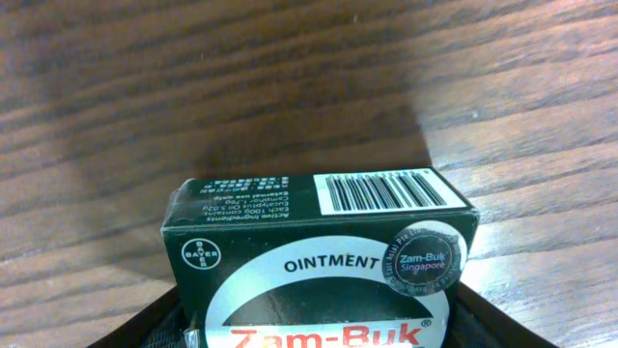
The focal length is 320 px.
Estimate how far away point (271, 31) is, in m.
0.067
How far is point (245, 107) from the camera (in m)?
0.074
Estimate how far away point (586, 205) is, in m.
0.092
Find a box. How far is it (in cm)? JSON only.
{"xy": [319, 257], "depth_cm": 6.4}
